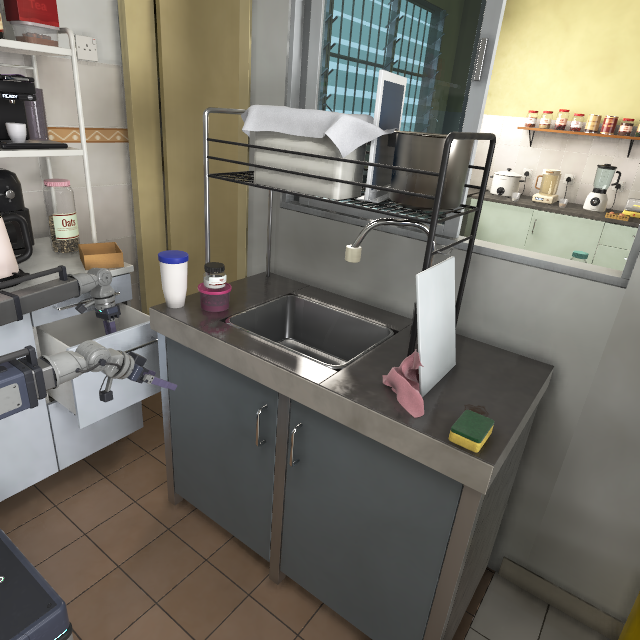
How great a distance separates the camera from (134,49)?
6.647 ft

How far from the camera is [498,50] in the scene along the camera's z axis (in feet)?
14.386

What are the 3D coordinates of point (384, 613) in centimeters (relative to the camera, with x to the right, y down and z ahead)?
(17.4, 79.3, 128.7)

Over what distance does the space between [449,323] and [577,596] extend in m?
1.033

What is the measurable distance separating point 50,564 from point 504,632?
146.5cm

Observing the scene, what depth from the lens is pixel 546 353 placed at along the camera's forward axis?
1352mm

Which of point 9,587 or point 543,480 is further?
point 543,480

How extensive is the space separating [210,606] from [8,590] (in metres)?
0.562

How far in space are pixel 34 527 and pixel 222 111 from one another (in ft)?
5.108

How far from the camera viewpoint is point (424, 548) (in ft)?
3.723

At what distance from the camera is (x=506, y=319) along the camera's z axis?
54.82 inches

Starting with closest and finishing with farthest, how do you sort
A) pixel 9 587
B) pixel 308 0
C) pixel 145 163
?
pixel 9 587 → pixel 308 0 → pixel 145 163

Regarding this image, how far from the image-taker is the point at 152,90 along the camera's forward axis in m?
2.147

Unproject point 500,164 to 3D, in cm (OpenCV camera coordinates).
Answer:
(176.3, -151.9, 465.2)

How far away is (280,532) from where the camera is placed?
146.1cm

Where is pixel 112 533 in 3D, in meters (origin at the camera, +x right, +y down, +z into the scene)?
(-0.735, 0.756, 1.687)

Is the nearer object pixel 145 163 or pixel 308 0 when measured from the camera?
pixel 308 0

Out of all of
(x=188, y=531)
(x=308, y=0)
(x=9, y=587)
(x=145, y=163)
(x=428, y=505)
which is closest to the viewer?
(x=428, y=505)

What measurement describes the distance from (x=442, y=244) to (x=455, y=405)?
54.8 centimetres

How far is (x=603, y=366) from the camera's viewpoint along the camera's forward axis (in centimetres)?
127.4

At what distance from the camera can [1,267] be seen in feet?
4.809

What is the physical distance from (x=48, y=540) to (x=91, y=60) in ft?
6.070

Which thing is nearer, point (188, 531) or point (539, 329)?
point (539, 329)
